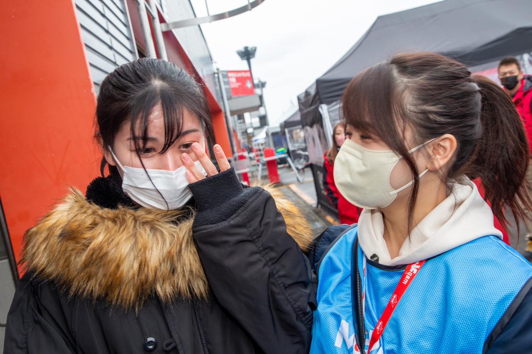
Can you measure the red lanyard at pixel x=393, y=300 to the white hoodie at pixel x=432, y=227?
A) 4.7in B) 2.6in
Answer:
A
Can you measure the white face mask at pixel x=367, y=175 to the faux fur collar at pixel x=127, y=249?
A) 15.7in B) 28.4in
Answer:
A
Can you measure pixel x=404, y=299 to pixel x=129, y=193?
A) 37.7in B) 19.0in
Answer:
B
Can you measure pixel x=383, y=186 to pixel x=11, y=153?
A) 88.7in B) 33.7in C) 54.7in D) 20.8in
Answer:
B
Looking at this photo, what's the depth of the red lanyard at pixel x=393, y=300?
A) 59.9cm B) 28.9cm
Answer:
A
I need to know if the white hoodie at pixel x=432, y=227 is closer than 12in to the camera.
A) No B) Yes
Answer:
A
